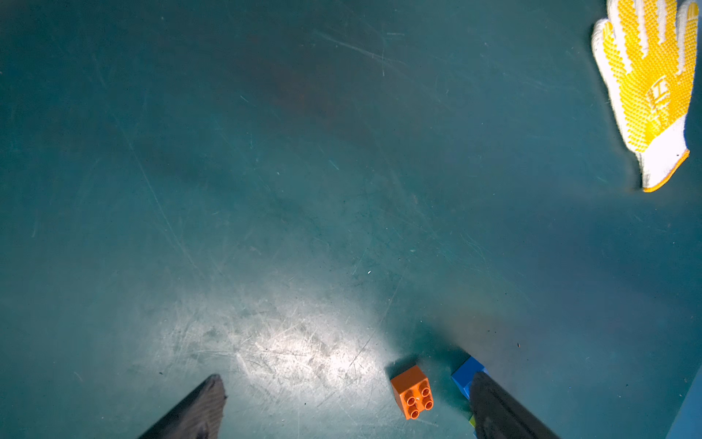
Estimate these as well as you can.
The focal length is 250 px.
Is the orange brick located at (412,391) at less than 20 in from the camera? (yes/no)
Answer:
Yes
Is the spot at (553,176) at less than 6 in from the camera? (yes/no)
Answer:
No
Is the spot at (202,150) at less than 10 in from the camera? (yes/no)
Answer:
Yes
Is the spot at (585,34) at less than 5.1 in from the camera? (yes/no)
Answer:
No
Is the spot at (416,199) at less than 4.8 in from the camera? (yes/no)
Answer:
No
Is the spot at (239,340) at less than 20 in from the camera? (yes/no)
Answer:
Yes
